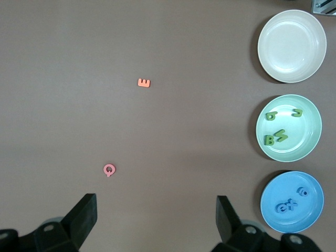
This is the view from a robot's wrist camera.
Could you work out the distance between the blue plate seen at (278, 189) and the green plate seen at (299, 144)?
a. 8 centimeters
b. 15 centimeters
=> b
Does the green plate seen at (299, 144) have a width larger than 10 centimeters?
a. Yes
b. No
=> a
